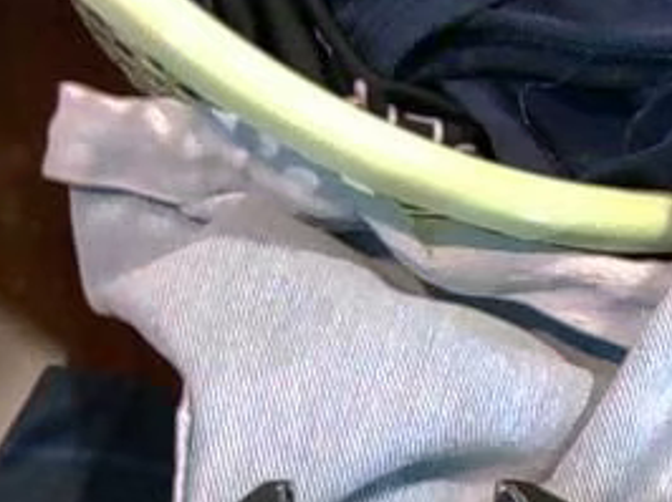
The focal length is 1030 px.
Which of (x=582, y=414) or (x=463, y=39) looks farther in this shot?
(x=463, y=39)

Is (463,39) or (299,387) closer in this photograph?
(299,387)

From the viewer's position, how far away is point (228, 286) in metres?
0.193

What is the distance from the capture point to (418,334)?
6.78 inches

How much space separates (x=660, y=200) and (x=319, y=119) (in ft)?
0.223

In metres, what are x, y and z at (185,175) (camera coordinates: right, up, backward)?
(-0.032, 0.016, -0.222)

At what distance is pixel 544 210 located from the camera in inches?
7.51

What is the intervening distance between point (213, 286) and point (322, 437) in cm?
5.1

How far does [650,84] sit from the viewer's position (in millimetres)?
221

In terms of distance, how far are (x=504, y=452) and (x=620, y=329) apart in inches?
1.65

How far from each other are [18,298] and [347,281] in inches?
3.82

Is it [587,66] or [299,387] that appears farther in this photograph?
[587,66]

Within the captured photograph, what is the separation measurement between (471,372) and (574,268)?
41mm

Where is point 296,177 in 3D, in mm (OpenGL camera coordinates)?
(-8, 14, -210)

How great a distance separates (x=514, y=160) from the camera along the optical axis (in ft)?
0.766

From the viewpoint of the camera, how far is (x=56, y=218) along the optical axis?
0.864ft

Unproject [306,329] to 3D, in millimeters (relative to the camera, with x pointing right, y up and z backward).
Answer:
(-5, -14, -172)

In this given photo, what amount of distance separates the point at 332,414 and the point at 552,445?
0.121ft

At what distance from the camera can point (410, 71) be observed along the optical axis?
0.238m

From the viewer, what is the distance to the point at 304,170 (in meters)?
0.209

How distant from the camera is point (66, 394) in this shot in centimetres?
23.2
